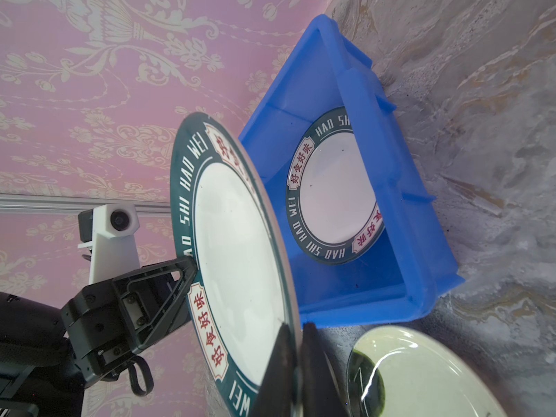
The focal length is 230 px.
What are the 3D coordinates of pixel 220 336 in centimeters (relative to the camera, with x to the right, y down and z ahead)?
(-4.4, 9.5, 19.2)

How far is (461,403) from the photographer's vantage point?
0.18 m

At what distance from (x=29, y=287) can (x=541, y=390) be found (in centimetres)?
97.2

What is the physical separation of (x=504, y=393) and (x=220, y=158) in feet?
0.83

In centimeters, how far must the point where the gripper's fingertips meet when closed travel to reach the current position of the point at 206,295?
13.2

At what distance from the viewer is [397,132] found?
0.23 metres

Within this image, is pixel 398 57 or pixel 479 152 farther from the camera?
pixel 398 57

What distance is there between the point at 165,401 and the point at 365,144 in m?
0.88

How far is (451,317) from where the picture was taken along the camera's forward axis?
19.2 centimetres

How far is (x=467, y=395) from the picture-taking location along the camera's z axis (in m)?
0.18

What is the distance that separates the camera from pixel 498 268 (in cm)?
16.7

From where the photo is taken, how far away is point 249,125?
12.41 inches

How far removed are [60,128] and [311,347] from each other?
2.149 ft

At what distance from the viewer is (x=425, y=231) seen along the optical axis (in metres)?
0.17

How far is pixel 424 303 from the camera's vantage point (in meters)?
0.12

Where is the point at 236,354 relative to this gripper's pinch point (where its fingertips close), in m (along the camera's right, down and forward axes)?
(-0.035, 0.050, 0.078)

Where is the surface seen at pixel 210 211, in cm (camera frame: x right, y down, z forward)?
(-5.0, 0.2, 18.0)

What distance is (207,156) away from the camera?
153mm

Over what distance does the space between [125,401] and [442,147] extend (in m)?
0.91

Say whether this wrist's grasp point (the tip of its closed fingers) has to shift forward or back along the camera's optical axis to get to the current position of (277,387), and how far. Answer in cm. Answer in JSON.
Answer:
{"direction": "back", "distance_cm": 3.1}

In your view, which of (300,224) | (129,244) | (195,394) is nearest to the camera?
(129,244)

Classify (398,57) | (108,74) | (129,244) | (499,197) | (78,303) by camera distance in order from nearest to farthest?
1. (499,197)
2. (78,303)
3. (398,57)
4. (129,244)
5. (108,74)

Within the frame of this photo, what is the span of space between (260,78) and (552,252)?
0.47 meters

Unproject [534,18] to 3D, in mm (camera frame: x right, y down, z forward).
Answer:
(187, -130, 154)

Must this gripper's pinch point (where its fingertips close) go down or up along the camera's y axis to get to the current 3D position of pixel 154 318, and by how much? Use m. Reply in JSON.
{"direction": "down", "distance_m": 0.042}

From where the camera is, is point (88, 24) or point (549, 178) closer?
point (549, 178)

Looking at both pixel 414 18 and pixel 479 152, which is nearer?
pixel 479 152
